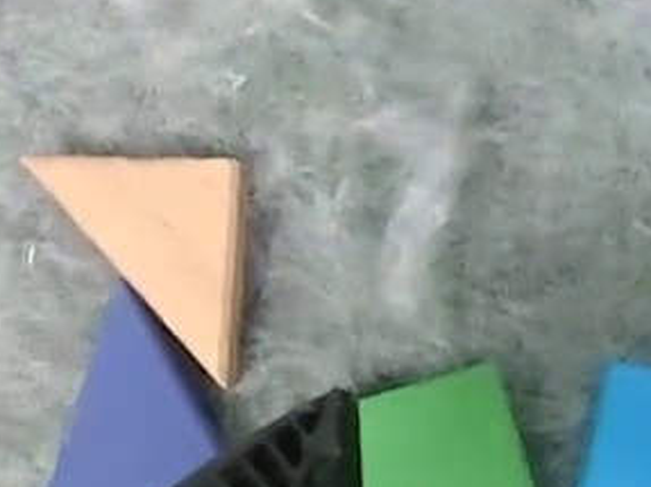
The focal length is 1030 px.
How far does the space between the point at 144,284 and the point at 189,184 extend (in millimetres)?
17

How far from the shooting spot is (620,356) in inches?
6.42

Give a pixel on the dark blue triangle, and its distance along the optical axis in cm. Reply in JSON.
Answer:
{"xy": [134, 445], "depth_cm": 16.3}

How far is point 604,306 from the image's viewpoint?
16.4 cm

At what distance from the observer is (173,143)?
17.4cm

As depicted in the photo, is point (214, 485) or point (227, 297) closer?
point (214, 485)

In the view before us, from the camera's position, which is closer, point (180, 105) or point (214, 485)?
point (214, 485)

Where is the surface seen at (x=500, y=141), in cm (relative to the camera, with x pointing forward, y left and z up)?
(16.7, -2.9, 1.7)

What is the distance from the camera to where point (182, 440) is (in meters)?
0.162

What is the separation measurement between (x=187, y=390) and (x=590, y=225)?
7.0 centimetres

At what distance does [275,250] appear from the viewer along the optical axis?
171 mm

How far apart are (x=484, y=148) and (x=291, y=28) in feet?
0.124

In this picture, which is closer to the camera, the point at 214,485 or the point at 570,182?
the point at 214,485

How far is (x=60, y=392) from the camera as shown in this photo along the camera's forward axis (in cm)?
17.5

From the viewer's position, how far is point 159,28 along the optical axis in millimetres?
175

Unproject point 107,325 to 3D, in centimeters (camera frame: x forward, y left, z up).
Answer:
(16.6, 3.4, -1.3)

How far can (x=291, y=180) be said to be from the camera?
171mm

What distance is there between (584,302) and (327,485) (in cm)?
6.7
